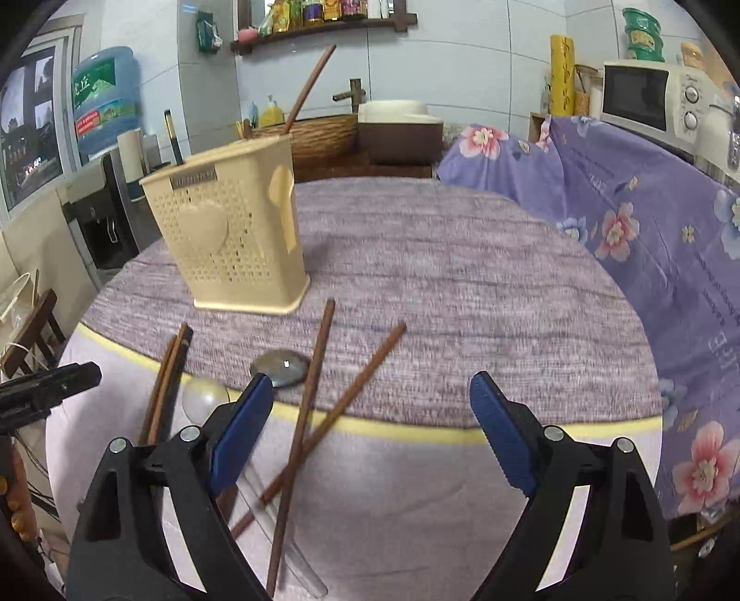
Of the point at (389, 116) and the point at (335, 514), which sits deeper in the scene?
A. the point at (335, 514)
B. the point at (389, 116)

B

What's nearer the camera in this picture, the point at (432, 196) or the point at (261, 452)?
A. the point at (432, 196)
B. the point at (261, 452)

B

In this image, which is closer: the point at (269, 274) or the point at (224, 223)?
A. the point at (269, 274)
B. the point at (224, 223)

B

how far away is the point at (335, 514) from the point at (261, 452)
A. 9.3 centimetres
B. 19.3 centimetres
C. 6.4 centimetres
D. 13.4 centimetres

C

